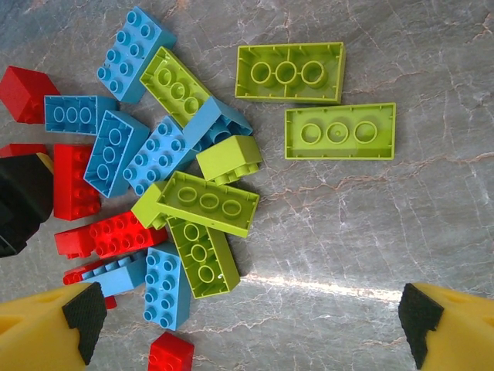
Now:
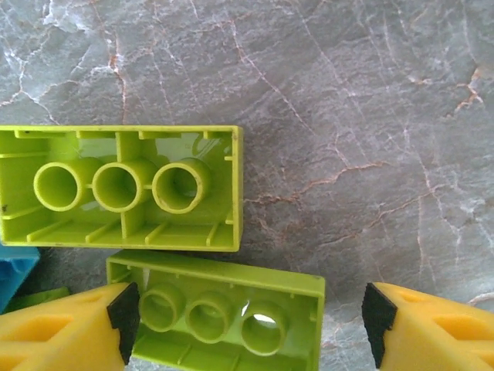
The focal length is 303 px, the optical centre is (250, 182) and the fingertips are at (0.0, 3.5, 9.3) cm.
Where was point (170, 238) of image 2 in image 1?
[306, 95]
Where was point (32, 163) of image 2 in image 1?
[251, 62]
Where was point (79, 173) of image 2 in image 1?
[270, 66]
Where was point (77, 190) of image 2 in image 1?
[269, 72]
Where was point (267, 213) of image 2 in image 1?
[354, 99]
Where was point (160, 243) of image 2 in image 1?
[301, 97]
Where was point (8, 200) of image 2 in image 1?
[239, 78]
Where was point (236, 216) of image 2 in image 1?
[338, 83]
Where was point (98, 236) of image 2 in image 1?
[274, 95]
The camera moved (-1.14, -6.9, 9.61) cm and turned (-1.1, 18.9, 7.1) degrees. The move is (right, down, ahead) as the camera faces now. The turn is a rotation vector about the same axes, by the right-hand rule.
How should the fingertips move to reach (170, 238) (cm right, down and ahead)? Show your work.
In image 1: (306, 95)
Lens distortion: small
With the camera's turn undone = (306, 95) rotated by (1.1, -18.9, -7.1) degrees = (194, 89)
Disparity in y = 89 - 238 = -149 px
Pixels from centre = 89 - 182 = -93 px
Depth = (focal length * move down - pixels from centre * move ahead) / disparity = (303 * (-6.9) - (-93) * 9.61) / (-149) = (-2090.7 - (-893.73)) / (-149) = -1196.97 / (-149) = 8.0 cm
Right of the camera = (x - centre x) * depth / focal length = (170 - 250) * 8.0 / 303 = -2.1 cm
Down from the camera = (y - centre y) * depth / focal length = (238 - 182) * 8.0 / 303 = 1.5 cm
From the fingertips = (right, down, depth) - fingertips = (-2.1, 1.5, 8.0) - (0.0, 3.5, 9.3) = (-2.1, -2.0, -1.3) cm
If I closed now, would that point be between the fingertips? no
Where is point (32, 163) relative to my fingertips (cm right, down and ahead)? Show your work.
In image 1: (251, 62)
Lens distortion: small
With the camera's turn undone = (251, 62) rotated by (1.1, -18.9, -7.1) degrees = (130, 55)
Disparity in y = 55 - 163 = -108 px
Pixels from centre = 55 - 182 = -127 px
Depth = (focal length * move down - pixels from centre * move ahead) / disparity = (303 * (-6.9) - (-127) * 9.61) / (-108) = (-2090.7 - (-1220.47)) / (-108) = -870.23 / (-108) = 8.1 cm
Right of the camera = (x - centre x) * depth / focal length = (32 - 250) * 8.1 / 303 = -5.8 cm
Down from the camera = (y - centre y) * depth / focal length = (163 - 182) * 8.1 / 303 = -0.5 cm
From the fingertips = (right, down, depth) - fingertips = (-5.8, -0.5, 8.1) - (0.0, 3.5, 9.3) = (-5.8, -4.0, -1.2) cm
If I closed now, would that point be between the fingertips? no
